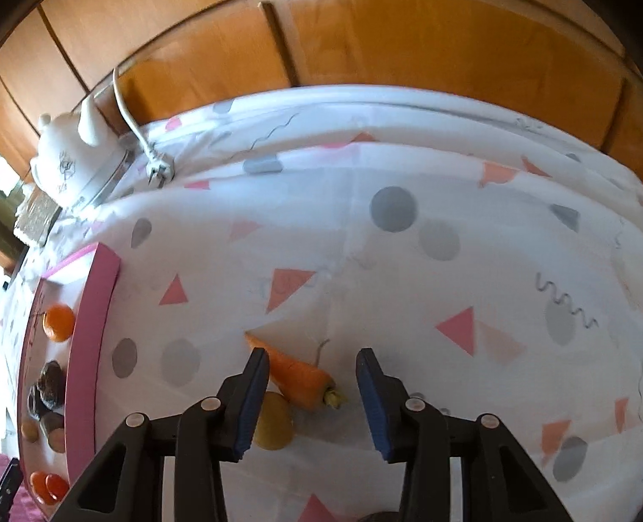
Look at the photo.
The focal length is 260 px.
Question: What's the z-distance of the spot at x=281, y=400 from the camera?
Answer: It's about 10.8 cm away.

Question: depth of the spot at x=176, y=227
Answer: The camera is 19.1 cm from the spot at x=176, y=227.

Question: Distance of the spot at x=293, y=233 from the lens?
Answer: It's about 16.9 cm away.

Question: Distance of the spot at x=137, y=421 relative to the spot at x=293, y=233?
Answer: Straight line: 13.8 cm.

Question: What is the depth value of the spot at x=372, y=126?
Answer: The spot at x=372, y=126 sits about 20.4 cm away.

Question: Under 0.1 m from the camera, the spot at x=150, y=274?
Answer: no

